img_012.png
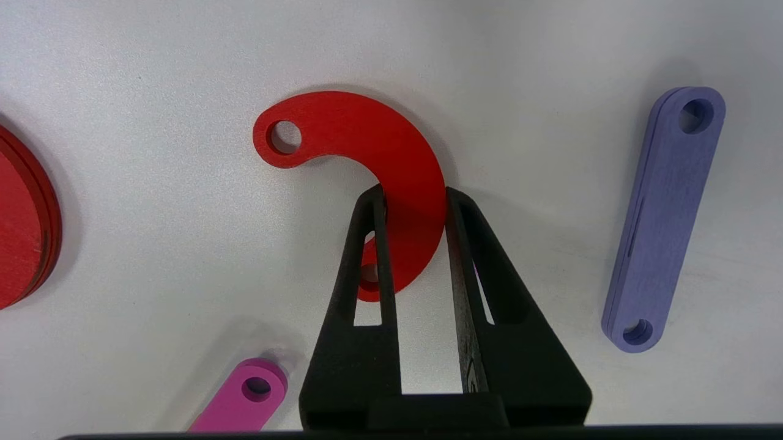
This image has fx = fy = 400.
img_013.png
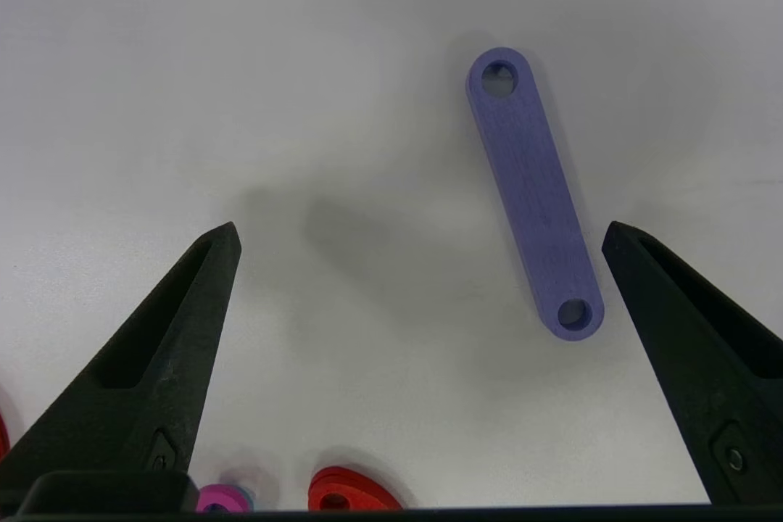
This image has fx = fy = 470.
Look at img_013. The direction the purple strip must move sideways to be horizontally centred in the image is left.
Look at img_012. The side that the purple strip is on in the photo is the right.
